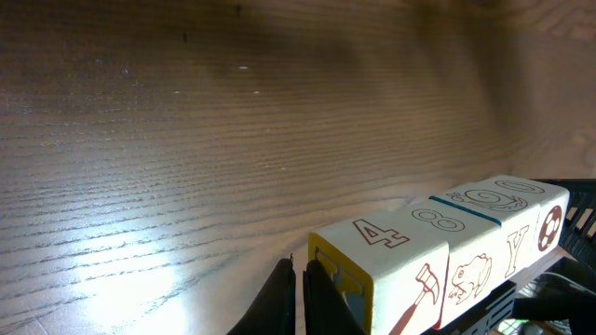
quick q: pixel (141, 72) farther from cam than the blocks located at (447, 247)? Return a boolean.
true

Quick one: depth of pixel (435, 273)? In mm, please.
approximately 91 mm

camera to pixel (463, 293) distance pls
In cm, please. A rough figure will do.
approximately 10 cm

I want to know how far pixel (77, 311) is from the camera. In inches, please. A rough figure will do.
approximately 7 in

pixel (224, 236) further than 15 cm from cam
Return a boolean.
true

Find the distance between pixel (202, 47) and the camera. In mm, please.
approximately 178 mm

